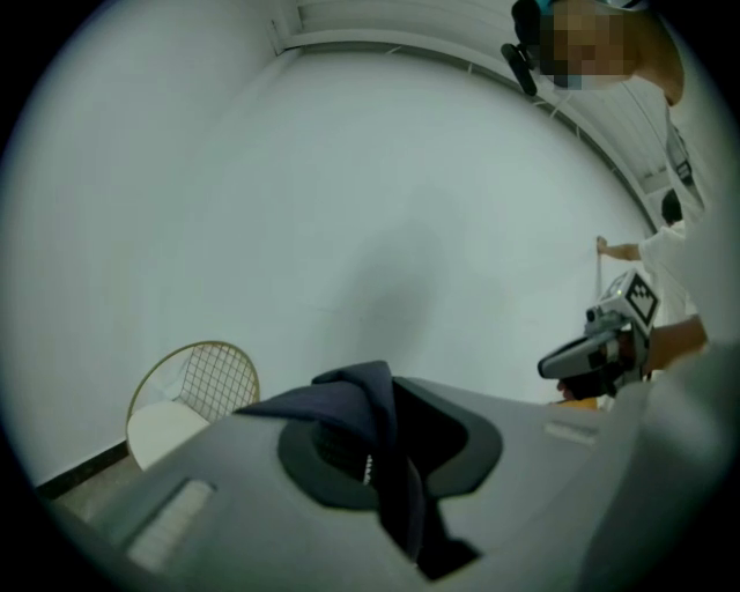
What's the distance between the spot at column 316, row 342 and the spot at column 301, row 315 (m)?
0.106
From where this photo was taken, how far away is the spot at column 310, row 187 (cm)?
57.4
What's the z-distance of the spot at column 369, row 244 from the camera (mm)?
577
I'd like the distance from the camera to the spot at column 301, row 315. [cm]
55.8
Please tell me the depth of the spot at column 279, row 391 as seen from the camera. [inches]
21.1
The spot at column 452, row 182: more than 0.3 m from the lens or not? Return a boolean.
True
